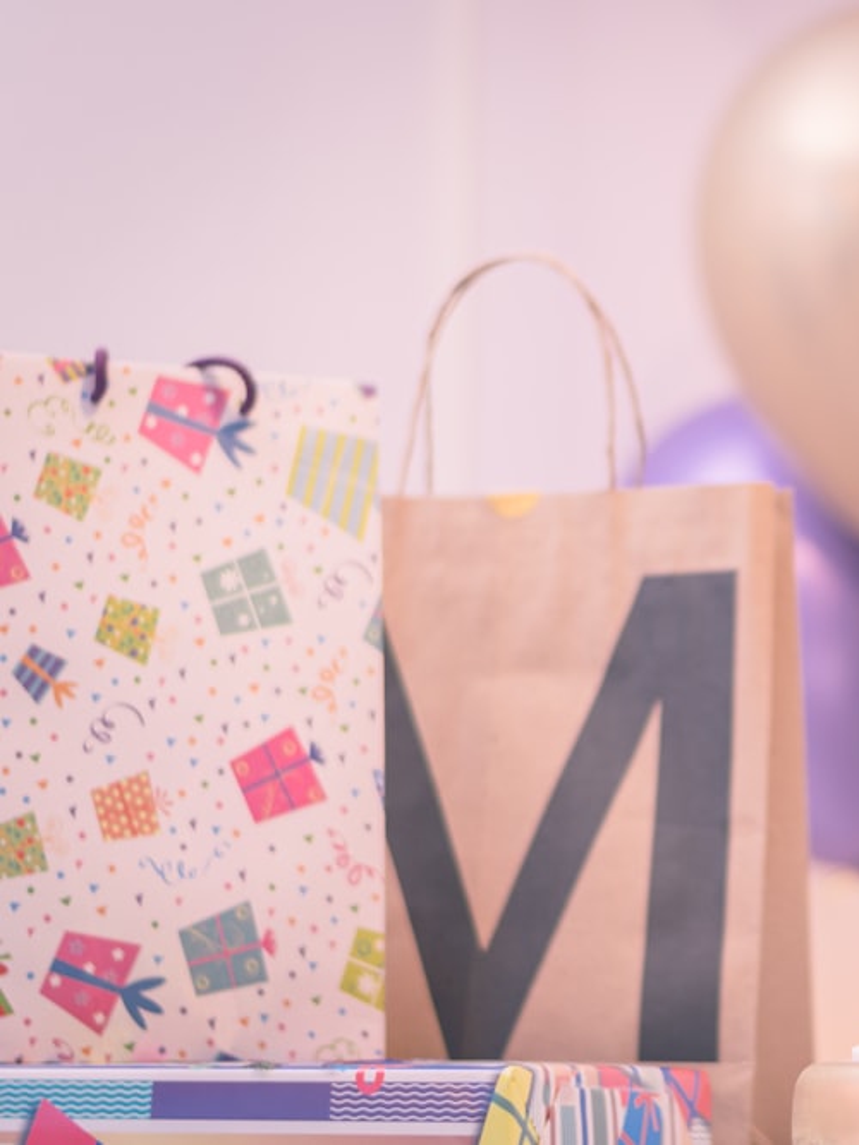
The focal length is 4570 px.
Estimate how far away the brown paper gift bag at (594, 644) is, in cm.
168.5
